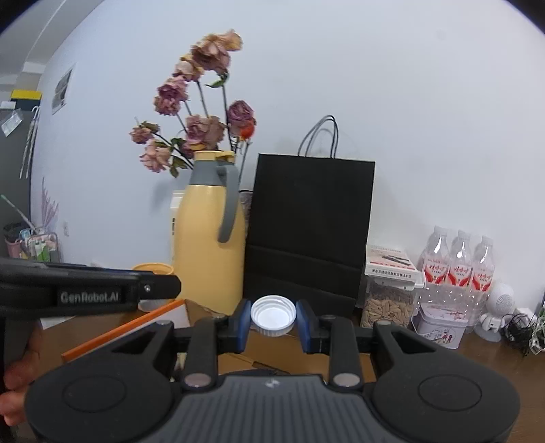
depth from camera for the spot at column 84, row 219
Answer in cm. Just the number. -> 105.0
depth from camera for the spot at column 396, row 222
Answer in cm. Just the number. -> 52.5
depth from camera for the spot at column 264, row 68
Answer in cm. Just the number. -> 57.4
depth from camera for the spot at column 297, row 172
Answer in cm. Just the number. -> 49.6
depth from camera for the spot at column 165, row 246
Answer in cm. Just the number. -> 81.3
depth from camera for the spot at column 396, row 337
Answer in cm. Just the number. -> 8.0
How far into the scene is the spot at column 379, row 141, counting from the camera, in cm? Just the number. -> 50.7
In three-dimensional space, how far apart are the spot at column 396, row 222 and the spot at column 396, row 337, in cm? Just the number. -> 50.9
